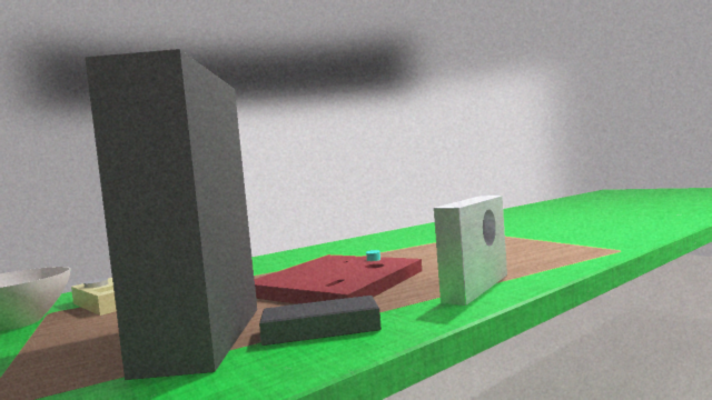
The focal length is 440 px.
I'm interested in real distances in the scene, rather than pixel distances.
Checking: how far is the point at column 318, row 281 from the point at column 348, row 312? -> ~13cm
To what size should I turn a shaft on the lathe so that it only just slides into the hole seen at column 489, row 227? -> ~4cm
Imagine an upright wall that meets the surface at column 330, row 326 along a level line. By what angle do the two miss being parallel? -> ~0°
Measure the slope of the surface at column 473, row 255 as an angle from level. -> ~90°
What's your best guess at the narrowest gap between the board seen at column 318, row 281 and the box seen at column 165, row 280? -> ~3cm
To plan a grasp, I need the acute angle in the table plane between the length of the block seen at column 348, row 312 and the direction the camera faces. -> ~83°
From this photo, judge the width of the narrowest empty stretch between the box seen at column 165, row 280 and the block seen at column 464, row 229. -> ~19cm
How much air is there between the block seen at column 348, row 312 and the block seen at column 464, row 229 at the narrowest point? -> ~7cm
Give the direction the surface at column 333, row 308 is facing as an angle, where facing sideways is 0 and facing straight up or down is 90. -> ~88°
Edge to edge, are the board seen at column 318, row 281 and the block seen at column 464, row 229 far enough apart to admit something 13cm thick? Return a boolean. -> false
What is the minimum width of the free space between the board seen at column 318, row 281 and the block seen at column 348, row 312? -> ~3cm
